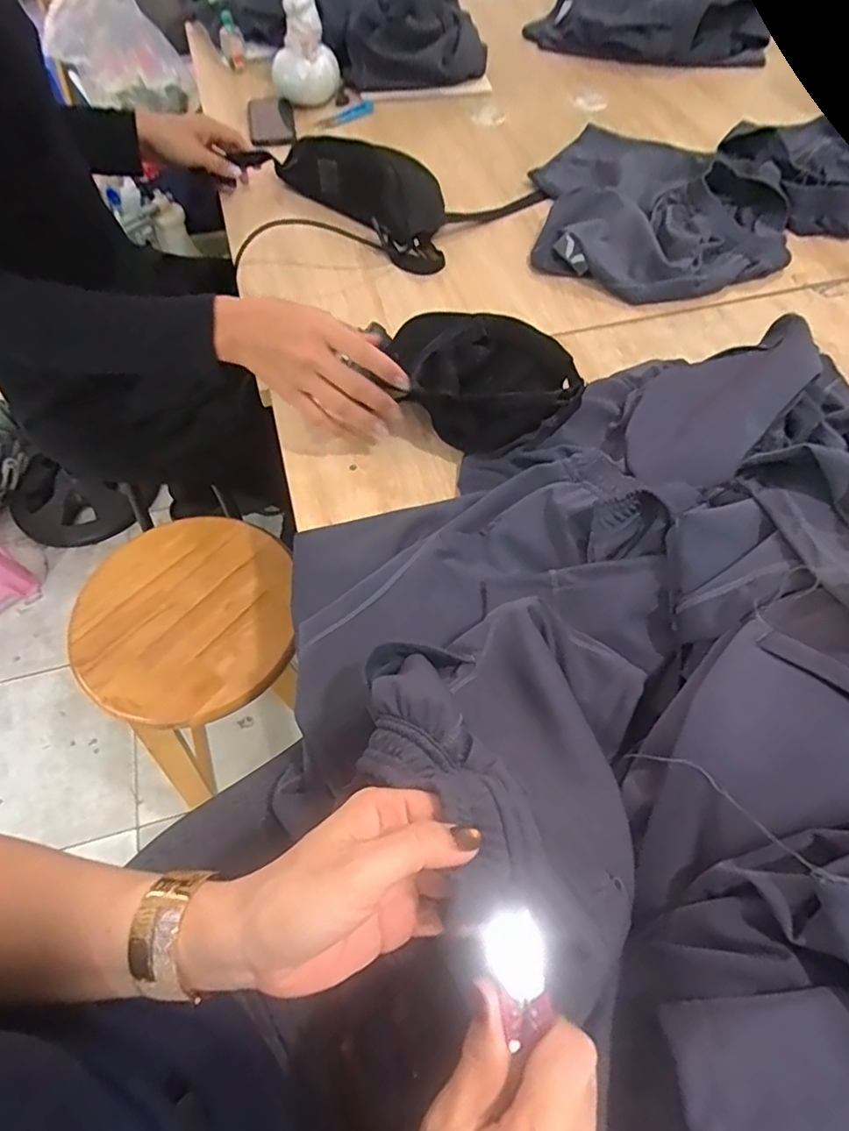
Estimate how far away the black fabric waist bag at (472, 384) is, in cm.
64.9
